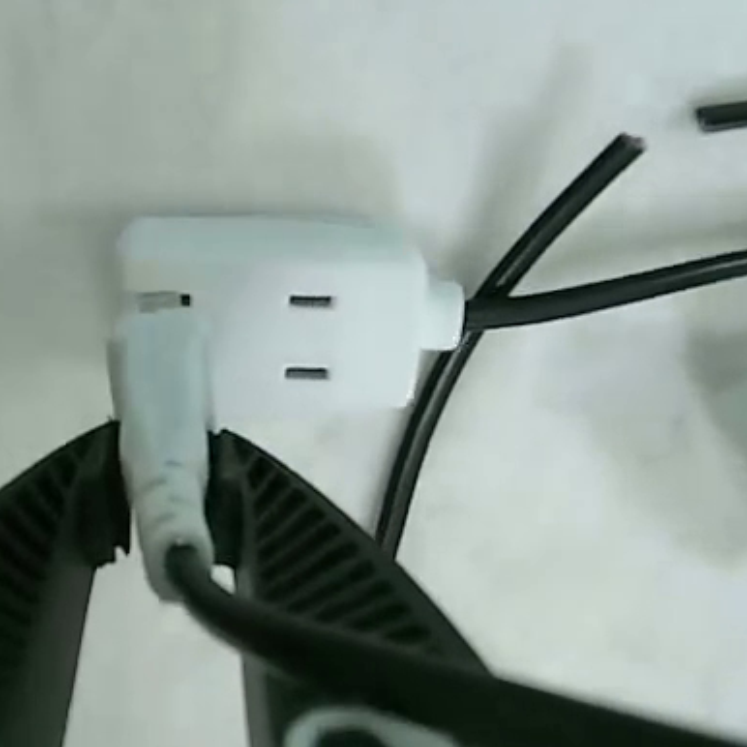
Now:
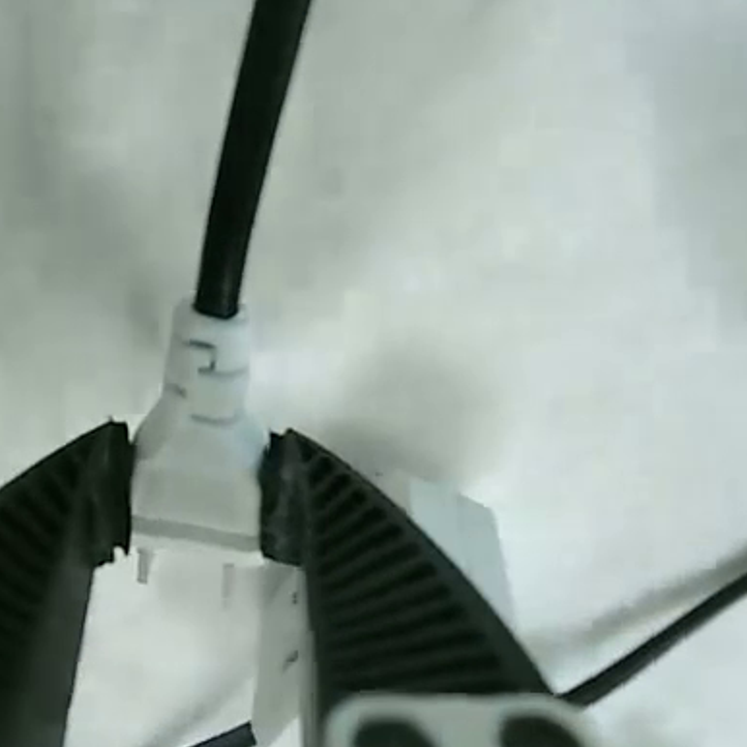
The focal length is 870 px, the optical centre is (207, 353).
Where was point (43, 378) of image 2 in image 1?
[177, 722]
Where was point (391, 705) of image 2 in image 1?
on the gripper
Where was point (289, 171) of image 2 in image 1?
hidden
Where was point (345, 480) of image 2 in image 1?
on the gripper
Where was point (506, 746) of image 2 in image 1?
on the gripper
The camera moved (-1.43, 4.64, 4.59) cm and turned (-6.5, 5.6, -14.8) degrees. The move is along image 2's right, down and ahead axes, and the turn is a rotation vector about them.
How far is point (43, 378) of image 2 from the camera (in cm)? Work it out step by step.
Same point in image 1: (177, 722)
Lens distortion: small
Corrected for the turn = (177, 722) rotated by (6.5, -5.6, 14.8) degrees = (16, 586)
Parallax in y = 586 - 378 = 208 px
Pixels from centre = 586 - 353 = 233 px
Depth = (focal length * move down - pixels from centre * move ahead) / parallax = (870 * 4.64 - 233 * 4.59) / 208 = (4036.8 - 1069.47) / 208 = 2967.33 / 208 = 14.3 cm
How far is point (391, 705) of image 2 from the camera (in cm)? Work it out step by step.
Same point in image 1: it moves with the camera, so can't triangulate
Depth ~ 7.8 cm
